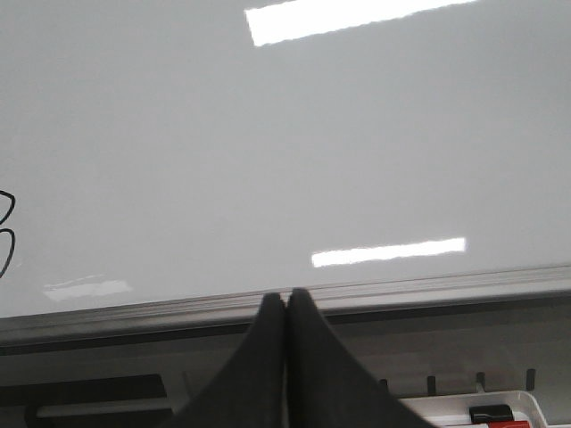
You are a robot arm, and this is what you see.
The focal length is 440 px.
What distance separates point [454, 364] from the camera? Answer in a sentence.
The distance from the camera to point [454, 364] is 364 millimeters.

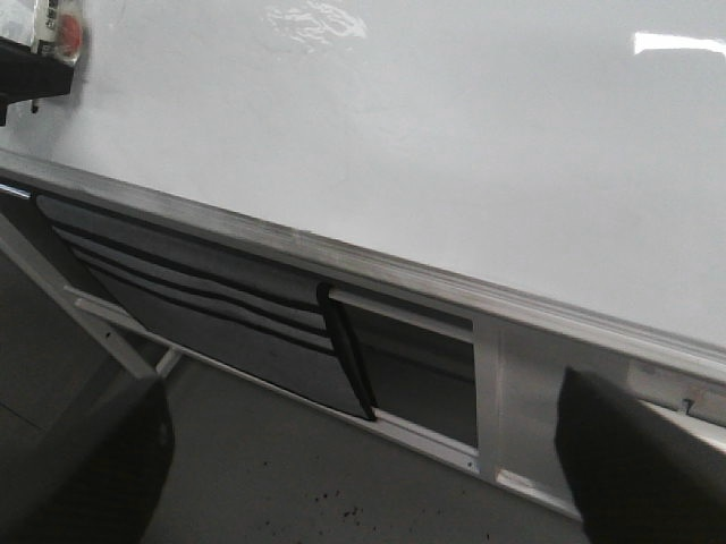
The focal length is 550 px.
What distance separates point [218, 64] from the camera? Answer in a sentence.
The distance from the camera to point [218, 64] is 363 millimeters.

